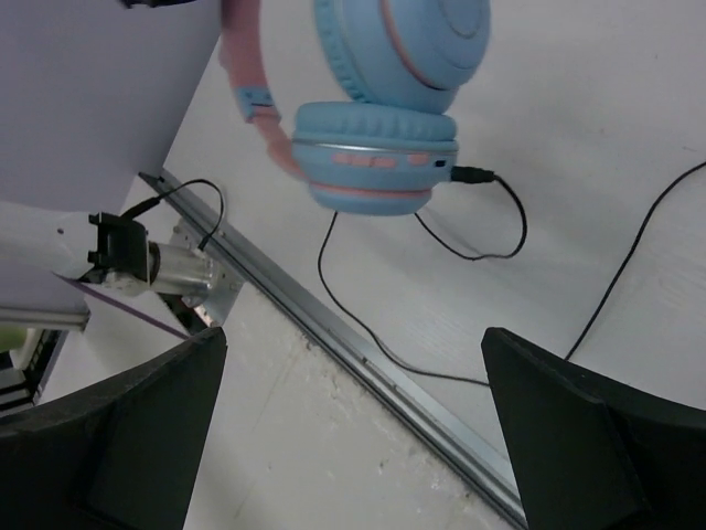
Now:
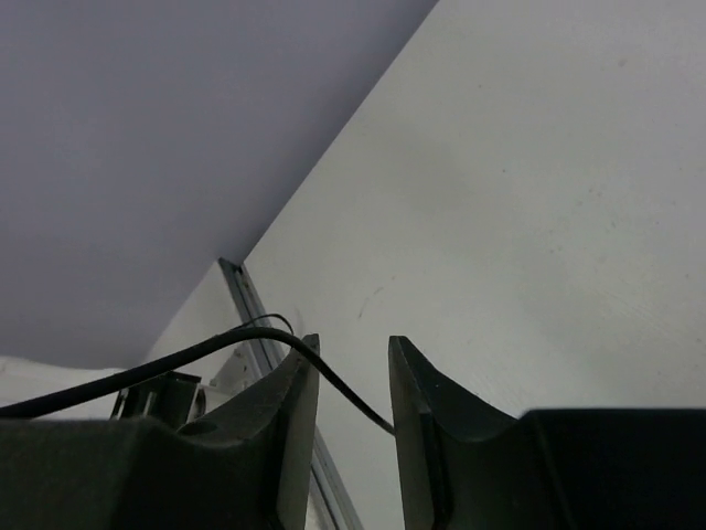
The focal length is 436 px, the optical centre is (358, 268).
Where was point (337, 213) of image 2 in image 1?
[234, 93]
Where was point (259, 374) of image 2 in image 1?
[199, 236]
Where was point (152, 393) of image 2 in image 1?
[110, 236]
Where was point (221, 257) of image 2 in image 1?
[140, 172]
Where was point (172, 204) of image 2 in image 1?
[82, 121]
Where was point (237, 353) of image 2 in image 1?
[176, 232]
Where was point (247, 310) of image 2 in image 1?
[176, 200]
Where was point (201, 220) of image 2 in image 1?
[113, 135]
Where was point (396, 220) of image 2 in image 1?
[282, 76]
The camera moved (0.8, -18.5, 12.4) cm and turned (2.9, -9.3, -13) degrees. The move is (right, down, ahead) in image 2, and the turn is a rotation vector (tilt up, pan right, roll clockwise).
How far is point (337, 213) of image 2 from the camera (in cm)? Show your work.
Match in image 1: (234, 93)
Lens distortion: small
Corrected for the turn = (234, 93) rotated by (-2.9, 9.3, 13) degrees = (347, 107)
Parallax in y = 107 − 213 = -106 px
Pixels from centre = 107 − 268 = -161 px
Depth = (focal length × move down − pixels from centre × move ahead) / parallax = (436 × (-18.5) − (-161) × 12.4) / (-106) = (-8066 − (-1996.4)) / (-106) = -6069.6 / (-106) = 57.3 cm
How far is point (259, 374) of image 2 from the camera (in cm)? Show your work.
Match in image 1: (199, 236)
Lens distortion: small
Corrected for the turn = (199, 236) rotated by (-2.9, 9.3, 13) degrees = (283, 233)
Parallax in y = 233 − 374 = -141 px
Pixels from centre = 233 − 268 = -35 px
Depth = (focal length × move down − pixels from centre × move ahead) / parallax = (436 × (-18.5) − (-35) × 12.4) / (-141) = (-8066 − (-434)) / (-141) = -7632 / (-141) = 54.1 cm
